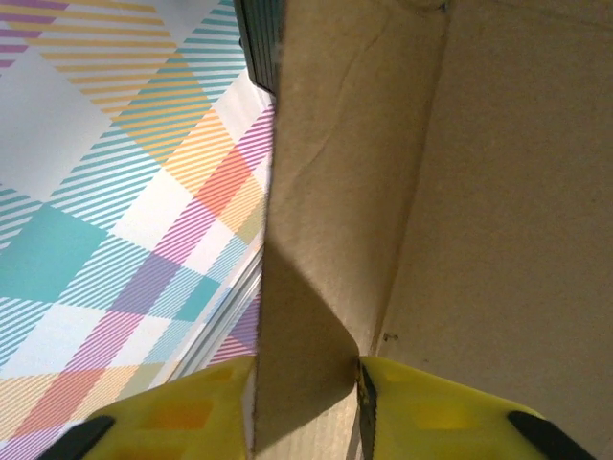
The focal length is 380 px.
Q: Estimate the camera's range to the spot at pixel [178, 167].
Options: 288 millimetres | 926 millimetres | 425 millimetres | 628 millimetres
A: 425 millimetres
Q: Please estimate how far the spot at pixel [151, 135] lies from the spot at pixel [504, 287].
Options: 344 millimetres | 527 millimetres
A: 344 millimetres
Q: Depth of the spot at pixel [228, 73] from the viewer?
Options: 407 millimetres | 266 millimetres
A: 407 millimetres
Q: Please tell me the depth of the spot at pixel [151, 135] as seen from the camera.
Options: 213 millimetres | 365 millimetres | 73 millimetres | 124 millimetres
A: 365 millimetres
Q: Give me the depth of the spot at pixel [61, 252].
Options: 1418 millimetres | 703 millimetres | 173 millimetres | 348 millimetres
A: 348 millimetres
